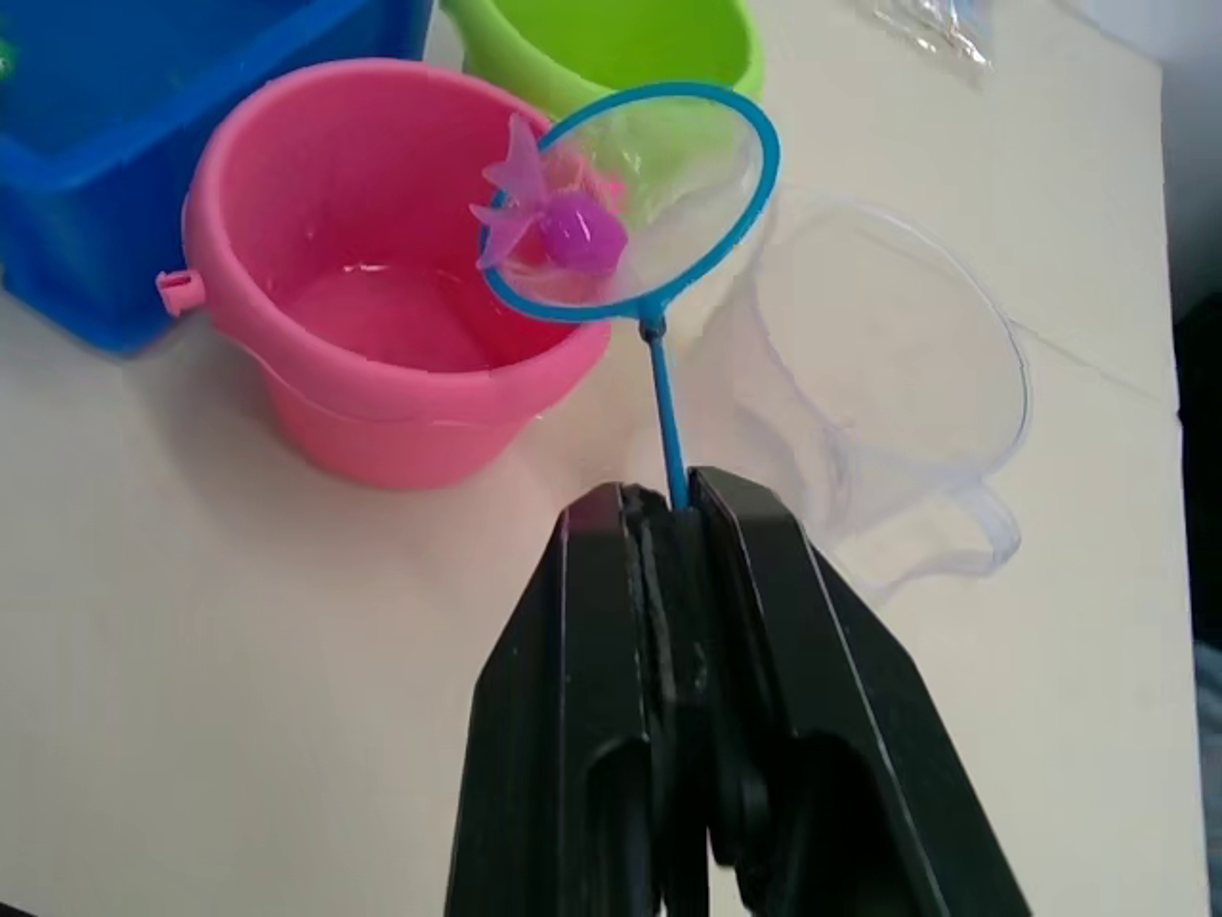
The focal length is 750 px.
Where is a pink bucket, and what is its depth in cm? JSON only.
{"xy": [333, 230], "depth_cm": 23.7}
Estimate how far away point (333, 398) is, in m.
0.173
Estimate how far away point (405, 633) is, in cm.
21.8
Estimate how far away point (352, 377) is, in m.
0.169
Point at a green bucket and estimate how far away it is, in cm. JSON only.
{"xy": [516, 37], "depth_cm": 23.2}
